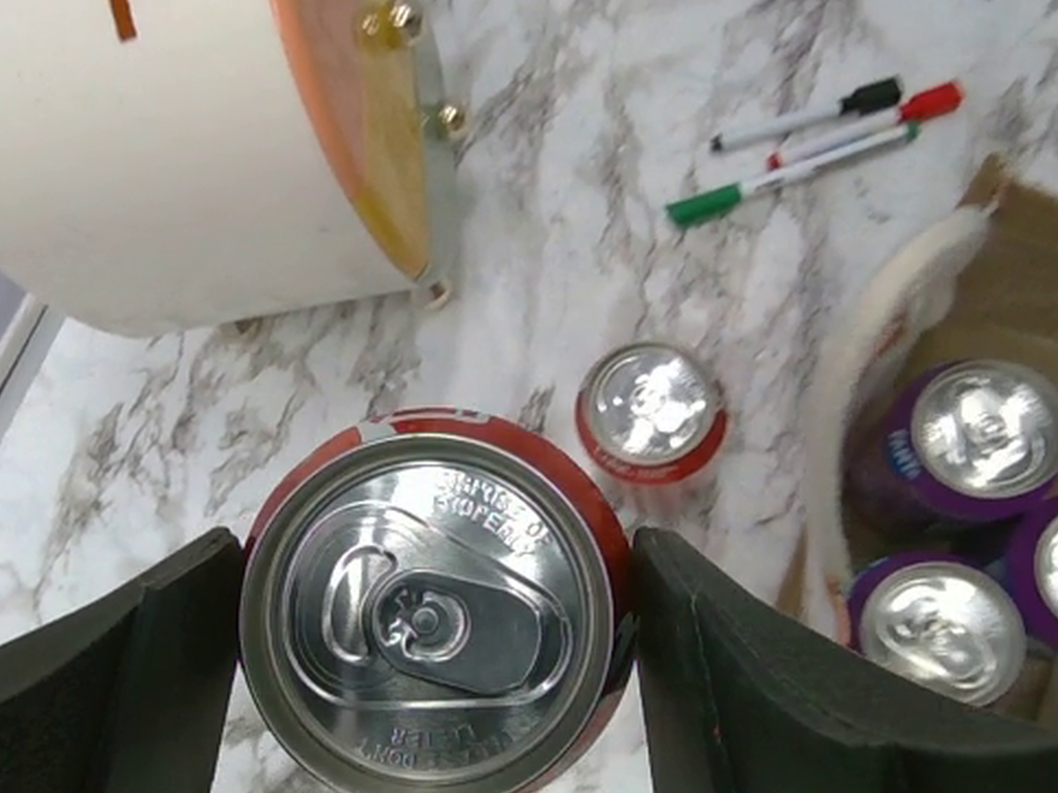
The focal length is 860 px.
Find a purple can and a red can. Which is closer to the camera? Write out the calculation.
Purple can: pixel (971, 443), depth ≈ 32.4 cm
Red can: pixel (437, 618), depth ≈ 12.2 cm
Comparison: 12.2 < 32.4
Closer: red can
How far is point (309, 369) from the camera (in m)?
0.524
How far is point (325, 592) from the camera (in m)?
0.124
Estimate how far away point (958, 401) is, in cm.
33.0
